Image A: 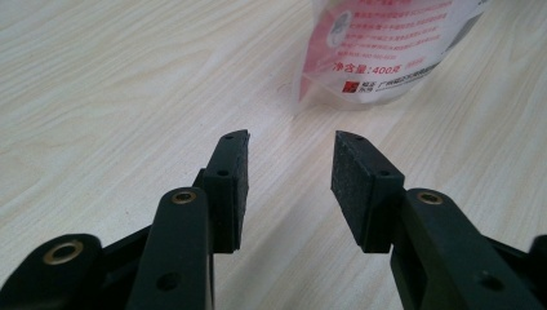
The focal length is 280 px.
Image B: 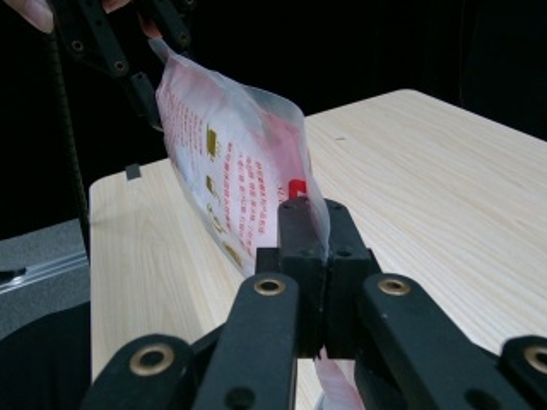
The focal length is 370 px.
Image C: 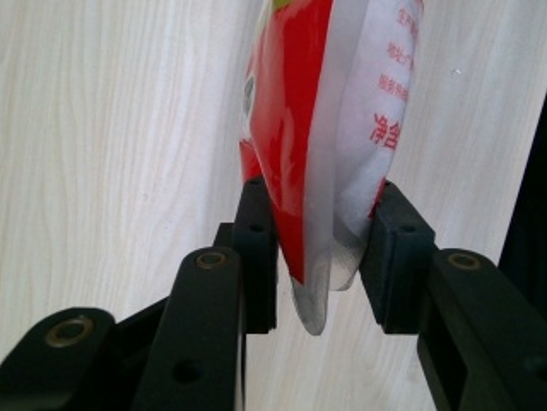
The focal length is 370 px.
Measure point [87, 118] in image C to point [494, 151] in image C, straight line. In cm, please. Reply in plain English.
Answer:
Around 32.1 cm.
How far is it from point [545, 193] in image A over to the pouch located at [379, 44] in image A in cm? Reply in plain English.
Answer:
approx 13.6 cm
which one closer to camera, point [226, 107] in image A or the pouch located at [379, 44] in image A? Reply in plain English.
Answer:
The pouch located at [379, 44] in image A, I think.
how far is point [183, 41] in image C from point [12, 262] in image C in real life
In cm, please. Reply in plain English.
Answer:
I'd say 24.4 cm.
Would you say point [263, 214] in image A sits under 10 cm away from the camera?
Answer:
nope
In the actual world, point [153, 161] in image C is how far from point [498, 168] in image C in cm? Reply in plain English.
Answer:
Somewhere around 26.5 cm.
